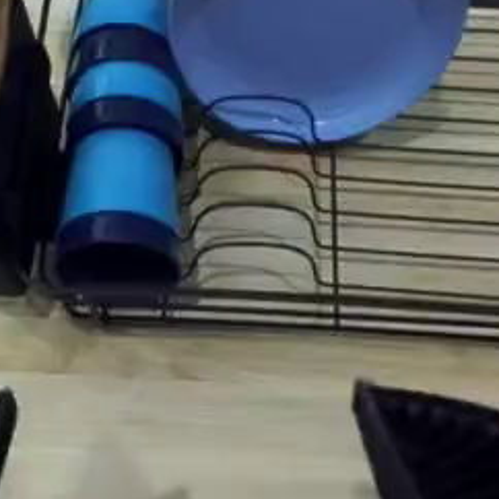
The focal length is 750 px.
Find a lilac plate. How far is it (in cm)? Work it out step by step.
Position in the image: (330, 46)
Edges: (176, 59), (448, 59)
Span in the image = 448 - 176 = 272 px
True span: about 17.0 cm
Distance = focal length * true span / span in the image = 750 * 17.0 / 272 = 46.9 cm
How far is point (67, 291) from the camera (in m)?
0.402
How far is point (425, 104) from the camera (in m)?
0.556
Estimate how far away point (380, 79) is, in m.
0.494
